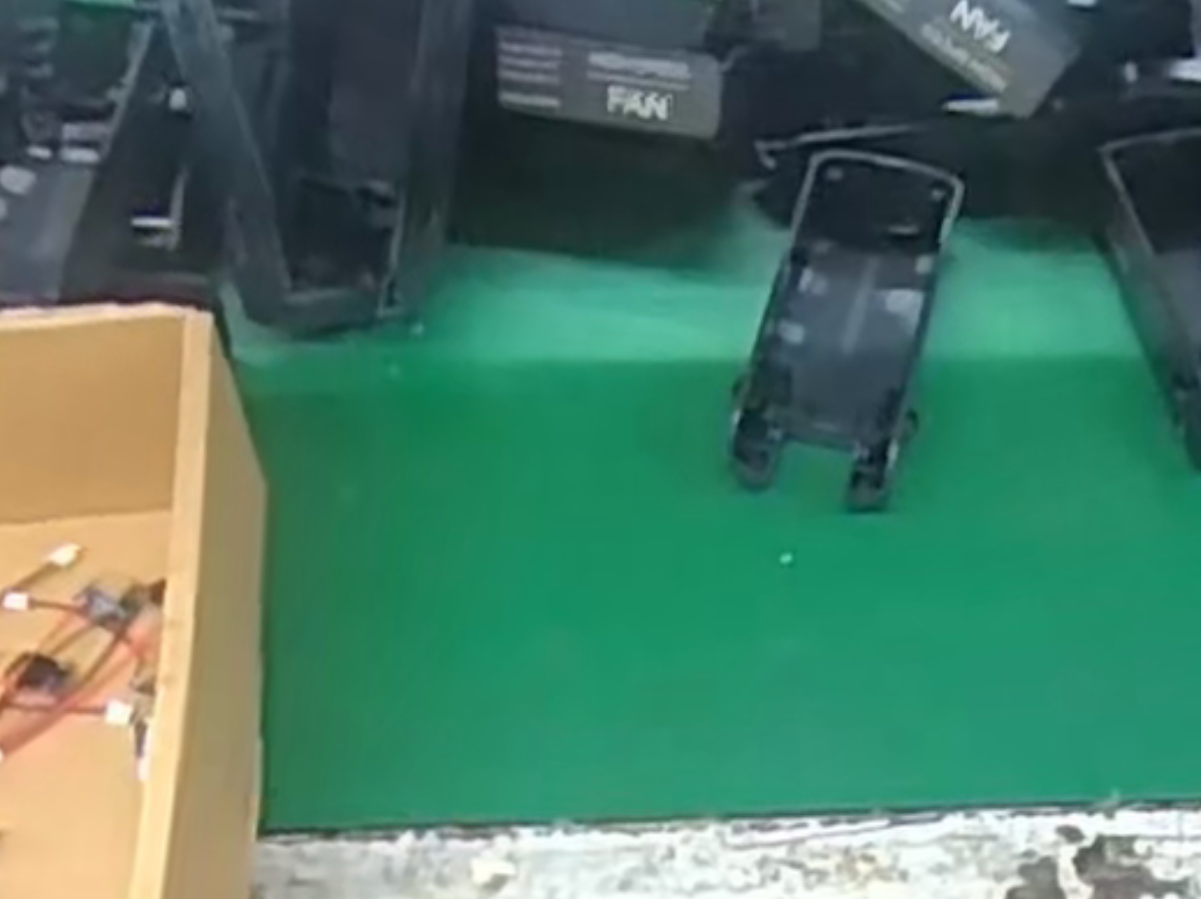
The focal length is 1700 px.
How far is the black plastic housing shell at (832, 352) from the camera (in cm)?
47.3
